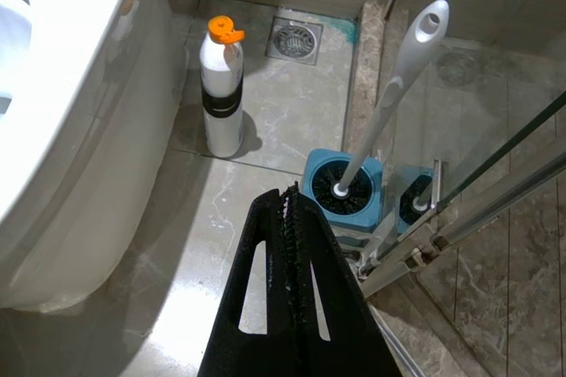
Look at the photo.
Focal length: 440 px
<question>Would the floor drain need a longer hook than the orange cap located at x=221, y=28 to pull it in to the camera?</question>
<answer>yes</answer>
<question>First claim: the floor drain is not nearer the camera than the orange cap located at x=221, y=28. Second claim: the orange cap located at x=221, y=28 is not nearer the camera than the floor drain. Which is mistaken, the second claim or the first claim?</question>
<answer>the second claim</answer>
